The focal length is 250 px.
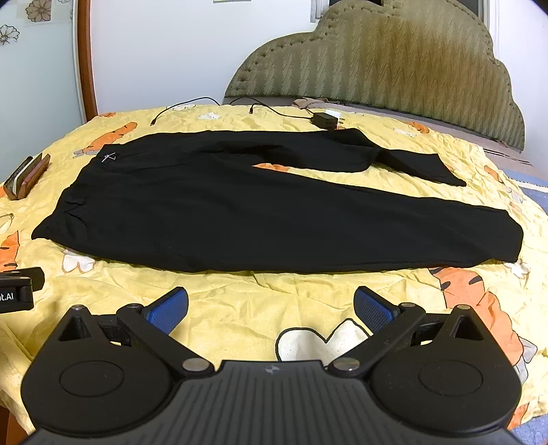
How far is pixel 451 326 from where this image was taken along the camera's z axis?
0.07m

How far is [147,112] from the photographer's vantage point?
2.493 ft

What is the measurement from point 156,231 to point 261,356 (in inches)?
7.48

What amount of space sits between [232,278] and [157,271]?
0.269 ft

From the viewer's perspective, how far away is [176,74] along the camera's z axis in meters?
1.02

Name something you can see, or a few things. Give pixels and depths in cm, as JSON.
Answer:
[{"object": "yellow carrot-print bedspread", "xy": [240, 301], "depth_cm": 23.2}, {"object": "padded headboard", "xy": [377, 58], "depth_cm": 96.1}]

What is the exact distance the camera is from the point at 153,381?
48mm

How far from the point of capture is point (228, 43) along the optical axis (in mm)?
943

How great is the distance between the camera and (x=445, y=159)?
0.57 meters

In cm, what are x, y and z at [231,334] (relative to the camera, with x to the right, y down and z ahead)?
(-3.5, 9.1, 20.5)

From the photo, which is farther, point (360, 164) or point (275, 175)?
point (360, 164)

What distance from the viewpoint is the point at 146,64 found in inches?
37.65

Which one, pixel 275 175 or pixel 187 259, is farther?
pixel 275 175

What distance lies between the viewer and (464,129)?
1178mm

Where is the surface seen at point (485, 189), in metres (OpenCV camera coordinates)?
(0.529, -0.099, 0.461)

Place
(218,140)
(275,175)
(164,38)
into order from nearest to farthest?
1. (275,175)
2. (218,140)
3. (164,38)

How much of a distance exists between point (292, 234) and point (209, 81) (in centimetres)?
109.8

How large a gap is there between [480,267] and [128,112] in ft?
3.56
